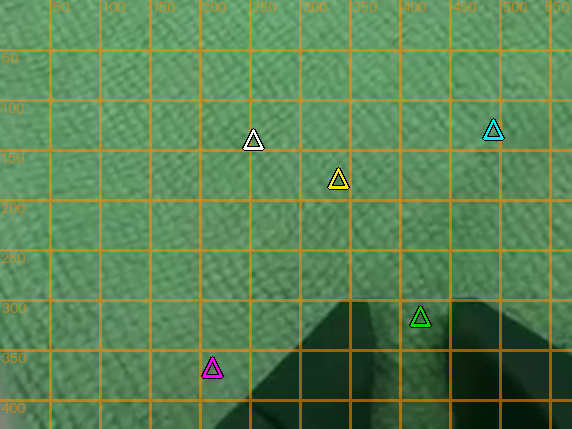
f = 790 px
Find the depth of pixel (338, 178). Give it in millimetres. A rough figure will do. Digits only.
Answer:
119
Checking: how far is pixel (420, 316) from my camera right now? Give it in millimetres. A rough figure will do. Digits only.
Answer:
110
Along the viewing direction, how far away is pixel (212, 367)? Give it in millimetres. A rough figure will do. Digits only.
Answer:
111
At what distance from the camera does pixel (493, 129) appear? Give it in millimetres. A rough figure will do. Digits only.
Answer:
117
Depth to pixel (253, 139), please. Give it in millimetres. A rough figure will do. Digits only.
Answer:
122
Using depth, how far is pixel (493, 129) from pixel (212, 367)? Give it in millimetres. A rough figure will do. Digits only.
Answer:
54
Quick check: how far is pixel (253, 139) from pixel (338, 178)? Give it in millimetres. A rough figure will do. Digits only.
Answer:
15
